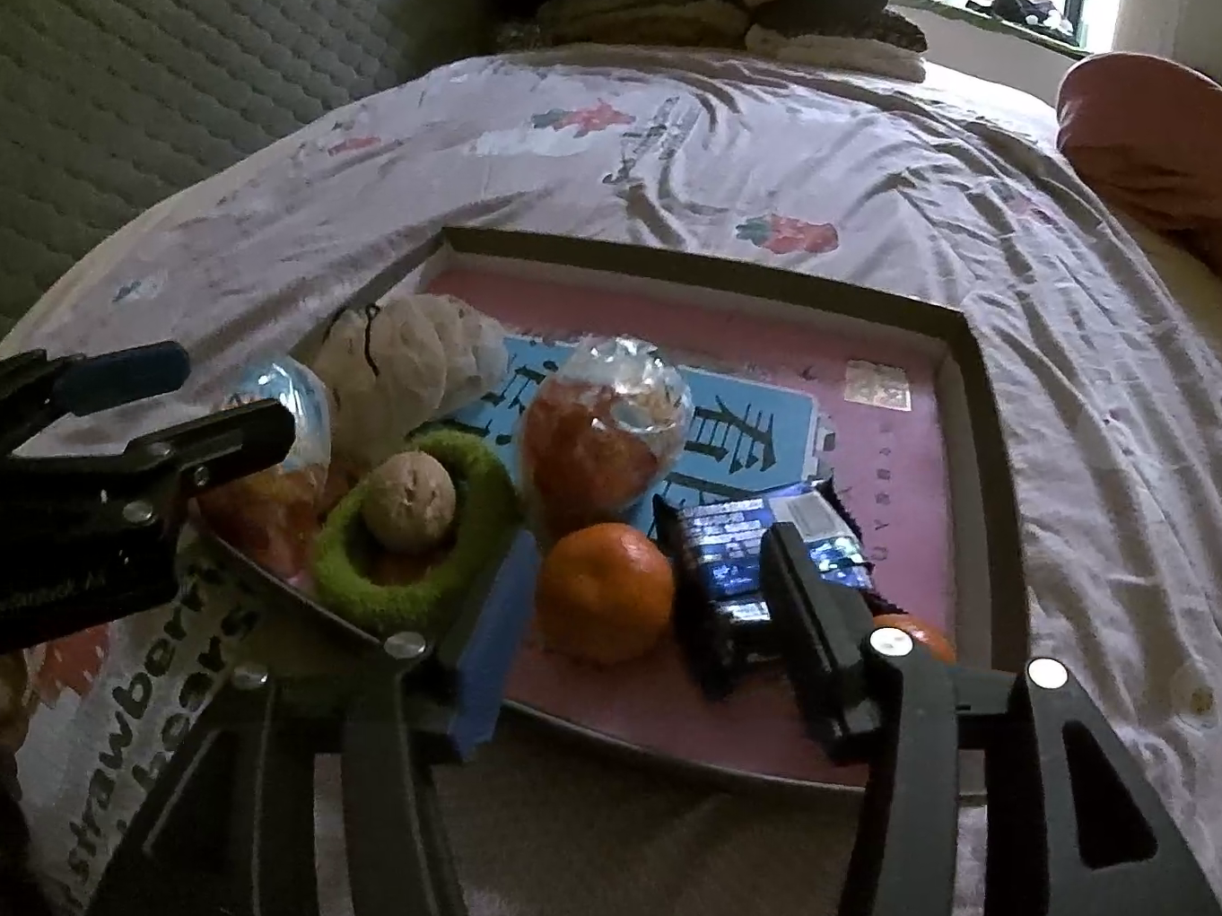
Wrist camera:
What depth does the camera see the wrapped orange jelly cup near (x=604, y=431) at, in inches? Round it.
About 6 inches
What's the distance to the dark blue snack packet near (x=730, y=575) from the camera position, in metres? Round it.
About 0.14 metres
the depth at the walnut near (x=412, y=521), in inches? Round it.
About 6 inches
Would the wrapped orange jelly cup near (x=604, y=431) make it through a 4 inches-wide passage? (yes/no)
Yes
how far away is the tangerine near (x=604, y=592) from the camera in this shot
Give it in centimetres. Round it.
About 14 centimetres
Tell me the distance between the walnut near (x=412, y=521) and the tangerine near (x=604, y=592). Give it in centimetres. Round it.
About 7 centimetres
